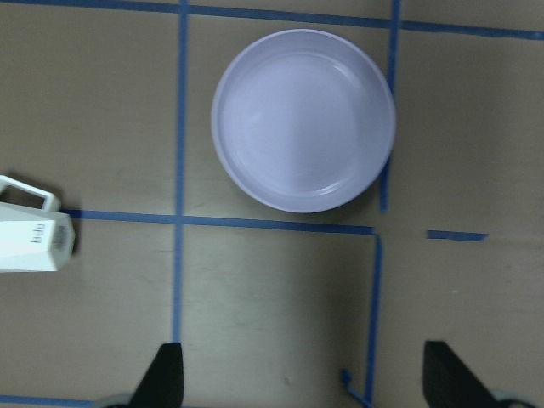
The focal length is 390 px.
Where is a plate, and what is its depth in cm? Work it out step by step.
Pixel: (303, 110)
Endpoints: (303, 29), (303, 212)
Span in pixels = 212 − 29 = 183 px
Real span ≈ 19.9 cm
Depth = focal length × real span ÷ span in pixels = 390 × 19.9 ÷ 183 = 42.4 cm
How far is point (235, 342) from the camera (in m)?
0.484
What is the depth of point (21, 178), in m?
0.461
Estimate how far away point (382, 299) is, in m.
0.481
